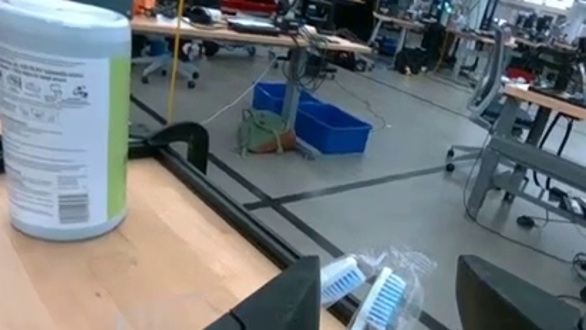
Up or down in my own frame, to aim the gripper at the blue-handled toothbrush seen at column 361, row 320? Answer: down
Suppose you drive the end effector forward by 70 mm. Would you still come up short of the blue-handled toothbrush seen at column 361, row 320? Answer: yes
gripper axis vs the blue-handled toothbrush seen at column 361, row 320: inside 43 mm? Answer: no
